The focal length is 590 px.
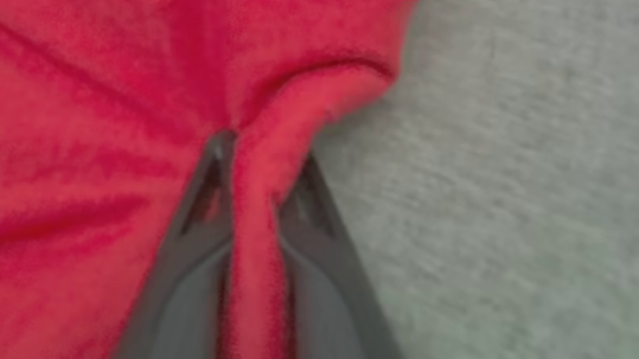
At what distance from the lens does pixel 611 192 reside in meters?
0.091

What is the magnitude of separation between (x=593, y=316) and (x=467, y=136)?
0.100ft

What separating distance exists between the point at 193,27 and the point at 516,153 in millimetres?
54

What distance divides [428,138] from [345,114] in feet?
0.045

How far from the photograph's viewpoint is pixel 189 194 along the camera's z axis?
0.269 ft

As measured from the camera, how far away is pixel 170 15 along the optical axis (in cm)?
8.9

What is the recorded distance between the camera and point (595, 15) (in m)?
0.105

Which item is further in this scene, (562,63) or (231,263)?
(562,63)

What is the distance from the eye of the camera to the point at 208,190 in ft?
0.278

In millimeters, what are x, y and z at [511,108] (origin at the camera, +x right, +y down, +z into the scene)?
(31, -12, 97)

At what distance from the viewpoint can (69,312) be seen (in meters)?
0.080

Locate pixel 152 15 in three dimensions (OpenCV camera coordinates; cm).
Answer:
(-2.7, -2.6, 9.0)

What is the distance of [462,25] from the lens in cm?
10.4

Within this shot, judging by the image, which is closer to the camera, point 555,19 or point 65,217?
point 65,217

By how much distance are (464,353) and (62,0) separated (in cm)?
8.3

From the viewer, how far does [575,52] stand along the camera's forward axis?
10.2 centimetres

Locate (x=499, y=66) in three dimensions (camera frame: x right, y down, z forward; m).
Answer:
(0.031, -0.019, 0.101)

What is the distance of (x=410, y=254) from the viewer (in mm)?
87

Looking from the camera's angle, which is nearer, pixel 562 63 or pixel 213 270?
pixel 213 270

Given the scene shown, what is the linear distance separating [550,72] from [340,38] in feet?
0.125
